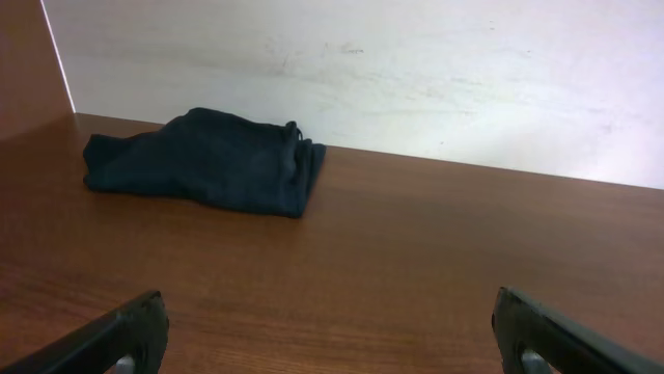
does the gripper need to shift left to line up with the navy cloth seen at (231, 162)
yep
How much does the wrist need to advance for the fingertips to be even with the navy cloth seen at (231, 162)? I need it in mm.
Approximately 352 millimeters.
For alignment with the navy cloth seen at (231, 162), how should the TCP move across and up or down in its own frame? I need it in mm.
137 millimeters left, then 97 millimeters down.
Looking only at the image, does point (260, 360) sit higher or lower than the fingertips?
Lower.
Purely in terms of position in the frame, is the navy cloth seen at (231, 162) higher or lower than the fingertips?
Higher.
